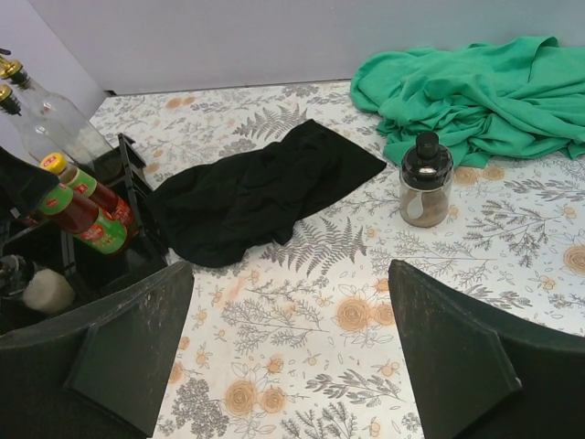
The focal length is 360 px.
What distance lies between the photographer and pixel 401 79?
58.4cm

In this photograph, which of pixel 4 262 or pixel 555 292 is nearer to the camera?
pixel 555 292

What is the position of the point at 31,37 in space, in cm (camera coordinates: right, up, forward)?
(-58.1, 41.4, 79.0)

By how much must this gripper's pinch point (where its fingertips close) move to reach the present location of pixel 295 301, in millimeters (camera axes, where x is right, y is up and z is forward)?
(5, -86, 337)

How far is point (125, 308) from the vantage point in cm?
9.3

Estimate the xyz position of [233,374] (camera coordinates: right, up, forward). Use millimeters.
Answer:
(-75, -191, 453)

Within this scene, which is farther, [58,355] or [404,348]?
[404,348]

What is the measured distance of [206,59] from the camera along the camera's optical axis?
31.42 inches

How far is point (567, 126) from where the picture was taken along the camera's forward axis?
0.47 metres

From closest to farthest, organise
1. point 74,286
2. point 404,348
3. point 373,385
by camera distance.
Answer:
point 404,348, point 373,385, point 74,286

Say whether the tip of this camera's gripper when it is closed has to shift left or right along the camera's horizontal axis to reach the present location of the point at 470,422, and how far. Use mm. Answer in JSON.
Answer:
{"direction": "right", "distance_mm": 42}

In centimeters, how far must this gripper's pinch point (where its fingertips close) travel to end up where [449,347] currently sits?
7.2

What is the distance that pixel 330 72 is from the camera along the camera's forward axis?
0.75 metres

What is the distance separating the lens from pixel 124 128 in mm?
830

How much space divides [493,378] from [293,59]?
77.0cm

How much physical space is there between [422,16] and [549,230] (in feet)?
1.36

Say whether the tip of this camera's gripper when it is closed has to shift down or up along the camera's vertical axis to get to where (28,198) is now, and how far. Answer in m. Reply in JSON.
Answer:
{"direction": "up", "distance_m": 0.047}

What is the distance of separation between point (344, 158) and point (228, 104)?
327 millimetres

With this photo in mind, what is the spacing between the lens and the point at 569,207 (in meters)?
0.46

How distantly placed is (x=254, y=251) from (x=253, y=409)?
0.22 metres

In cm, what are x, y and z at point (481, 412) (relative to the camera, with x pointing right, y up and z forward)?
(4.0, -4.0, 7.6)

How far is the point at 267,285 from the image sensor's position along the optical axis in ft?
1.67

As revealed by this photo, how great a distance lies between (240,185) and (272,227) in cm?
8.3

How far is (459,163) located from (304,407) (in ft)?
1.28

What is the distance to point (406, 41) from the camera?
65.7 cm

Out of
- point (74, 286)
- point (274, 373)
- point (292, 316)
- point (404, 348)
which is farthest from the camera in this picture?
point (74, 286)

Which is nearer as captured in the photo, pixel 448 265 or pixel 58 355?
pixel 58 355
